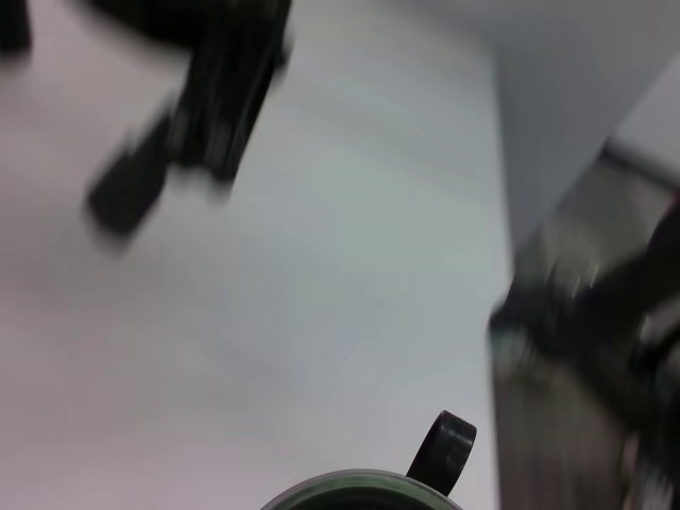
Between the spot at pixel (677, 81) and the spot at pixel (493, 113), the more distant from the lens is the spot at pixel (677, 81).
The spot at pixel (62, 253) is at a depth of 35.4 cm.
Between the spot at pixel (149, 421) and the spot at pixel (466, 373), the one lying at greater depth is the spot at pixel (466, 373).
